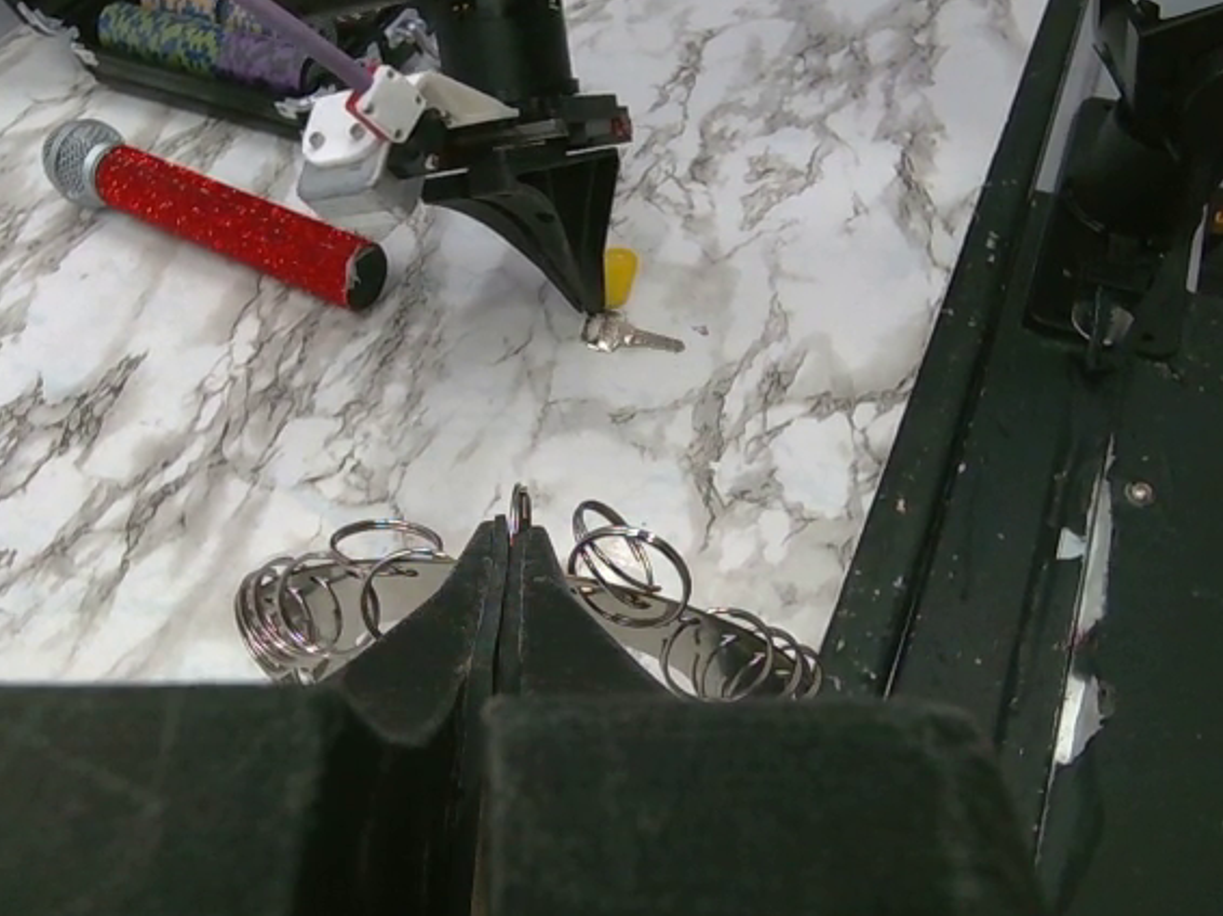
distance the silver cap at (72, 154) and the silver key at (610, 331) Answer: Approx. 333 mm.
If I'm looking through this camera, how far away is the silver key? Answer: Approx. 449 mm.
how wide the red cylinder is? Answer: Approx. 37 mm.
how far away is the silver cap from the camera in this shot Answer: Approx. 490 mm.
What's the range from the camera to the red cylinder? Answer: Approx. 451 mm.
